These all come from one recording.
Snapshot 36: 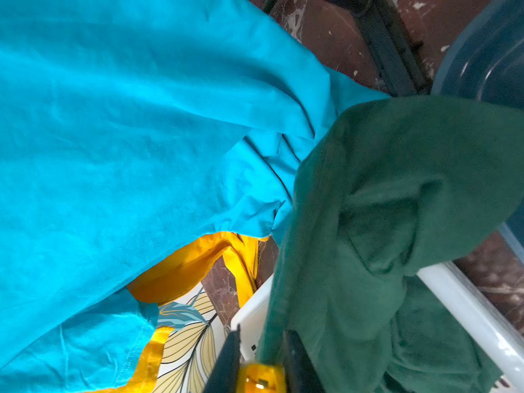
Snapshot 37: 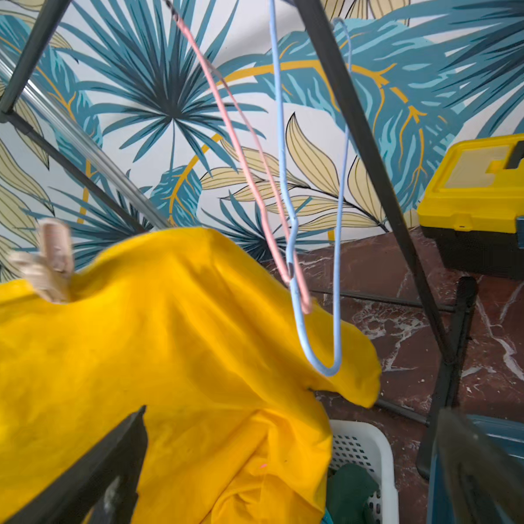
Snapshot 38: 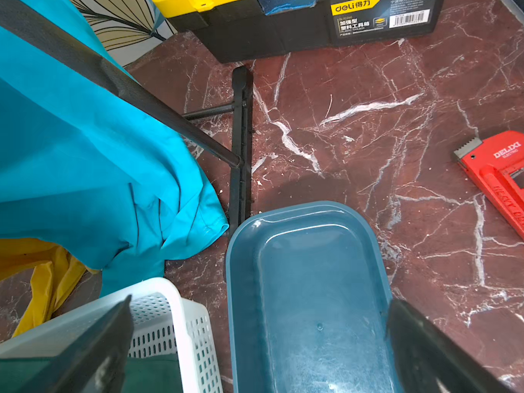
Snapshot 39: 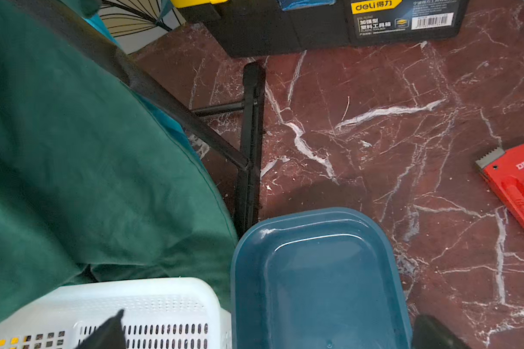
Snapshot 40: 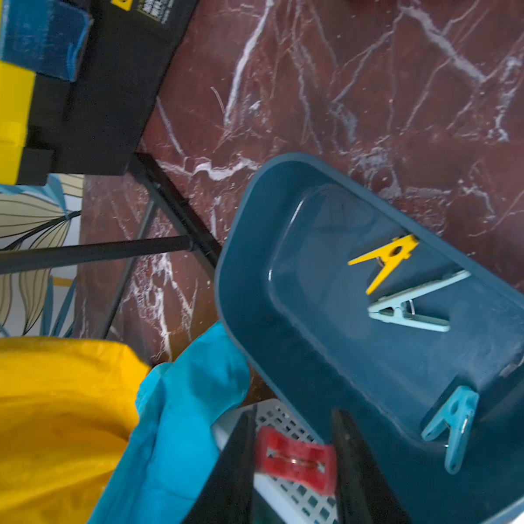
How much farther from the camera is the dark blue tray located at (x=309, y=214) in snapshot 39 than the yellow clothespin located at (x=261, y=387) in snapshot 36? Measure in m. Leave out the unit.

0.221

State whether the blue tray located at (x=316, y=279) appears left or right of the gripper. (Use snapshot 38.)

right

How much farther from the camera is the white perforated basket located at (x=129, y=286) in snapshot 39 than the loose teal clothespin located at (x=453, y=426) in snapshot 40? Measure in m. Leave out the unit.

0.093

